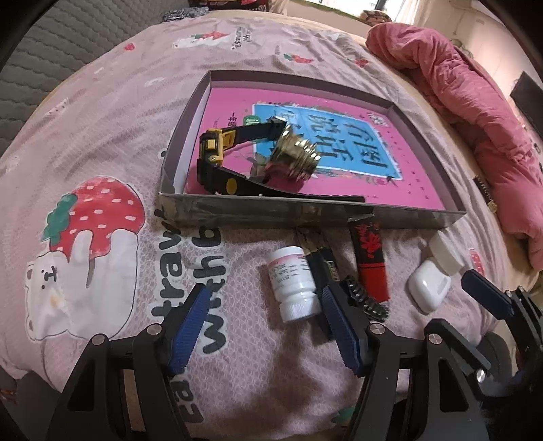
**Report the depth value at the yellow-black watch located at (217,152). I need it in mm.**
126 mm or so.

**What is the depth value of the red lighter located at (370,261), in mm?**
The depth is 135 mm.

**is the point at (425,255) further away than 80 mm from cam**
yep

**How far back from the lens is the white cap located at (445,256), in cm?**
It's roughly 14.8 cm from the lens.

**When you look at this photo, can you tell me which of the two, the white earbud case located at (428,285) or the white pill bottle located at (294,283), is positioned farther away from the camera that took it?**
The white earbud case is deeper.

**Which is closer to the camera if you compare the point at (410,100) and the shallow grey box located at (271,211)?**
I'd say the shallow grey box located at (271,211).

